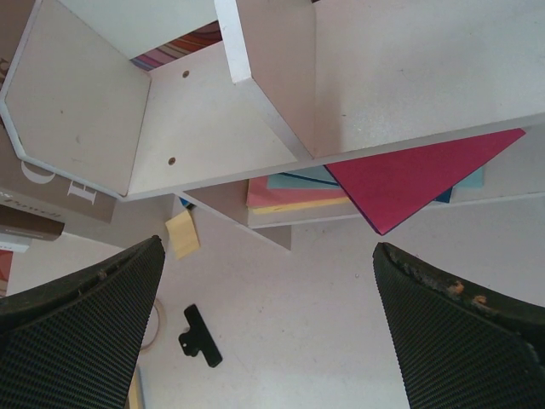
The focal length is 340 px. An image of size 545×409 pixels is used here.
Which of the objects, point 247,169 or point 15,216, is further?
point 15,216

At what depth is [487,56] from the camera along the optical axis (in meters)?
0.199

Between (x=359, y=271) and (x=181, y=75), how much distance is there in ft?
1.029

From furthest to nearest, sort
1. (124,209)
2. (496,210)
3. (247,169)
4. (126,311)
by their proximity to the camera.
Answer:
(124,209), (496,210), (247,169), (126,311)

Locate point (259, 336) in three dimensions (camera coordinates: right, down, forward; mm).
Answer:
(-17, 180, 472)

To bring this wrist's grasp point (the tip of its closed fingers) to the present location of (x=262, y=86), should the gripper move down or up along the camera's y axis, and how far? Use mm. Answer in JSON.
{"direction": "up", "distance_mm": 76}

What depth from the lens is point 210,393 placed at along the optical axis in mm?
477

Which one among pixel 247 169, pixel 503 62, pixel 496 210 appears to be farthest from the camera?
pixel 496 210

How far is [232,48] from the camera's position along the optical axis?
155 millimetres

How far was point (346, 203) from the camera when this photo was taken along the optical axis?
343 millimetres

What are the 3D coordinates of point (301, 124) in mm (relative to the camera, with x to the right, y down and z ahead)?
(18, -52, 209)

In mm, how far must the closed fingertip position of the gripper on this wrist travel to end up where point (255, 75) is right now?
80

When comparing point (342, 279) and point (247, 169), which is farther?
point (342, 279)

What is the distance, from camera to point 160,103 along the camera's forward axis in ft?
1.093

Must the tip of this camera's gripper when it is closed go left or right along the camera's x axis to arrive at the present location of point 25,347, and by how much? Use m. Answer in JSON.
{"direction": "left", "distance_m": 0.048}

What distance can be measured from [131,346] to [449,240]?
1.268 feet

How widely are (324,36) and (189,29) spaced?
123mm

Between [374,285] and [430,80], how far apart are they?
0.280 metres

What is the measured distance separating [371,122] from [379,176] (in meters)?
0.115

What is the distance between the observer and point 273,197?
0.376m

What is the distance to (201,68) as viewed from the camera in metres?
0.321

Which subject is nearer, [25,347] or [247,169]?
[25,347]

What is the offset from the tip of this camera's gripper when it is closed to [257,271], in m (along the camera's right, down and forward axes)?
(-0.020, 0.078, 0.358)

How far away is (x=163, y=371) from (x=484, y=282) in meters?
0.468

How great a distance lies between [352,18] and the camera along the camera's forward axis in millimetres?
255

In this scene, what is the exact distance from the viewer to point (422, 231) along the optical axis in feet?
1.374

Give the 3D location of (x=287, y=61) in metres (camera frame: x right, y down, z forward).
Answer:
(0.009, -0.087, 0.201)
